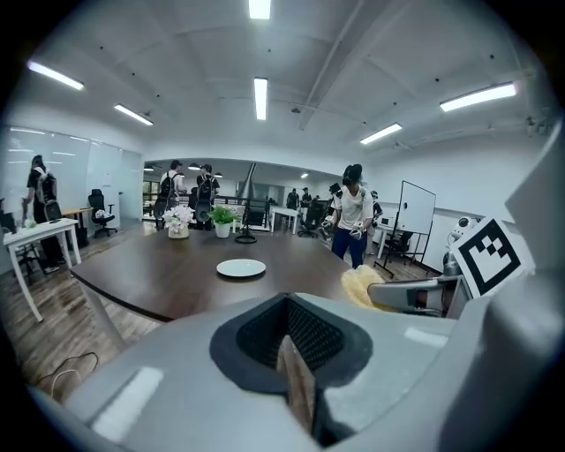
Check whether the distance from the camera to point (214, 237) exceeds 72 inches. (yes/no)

no

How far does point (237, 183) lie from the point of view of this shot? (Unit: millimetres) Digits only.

4054

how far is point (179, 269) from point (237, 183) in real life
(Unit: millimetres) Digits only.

4148

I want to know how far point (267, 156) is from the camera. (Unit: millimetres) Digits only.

3501

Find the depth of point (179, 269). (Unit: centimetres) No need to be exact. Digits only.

39

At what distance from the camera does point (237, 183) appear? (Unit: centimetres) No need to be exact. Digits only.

405

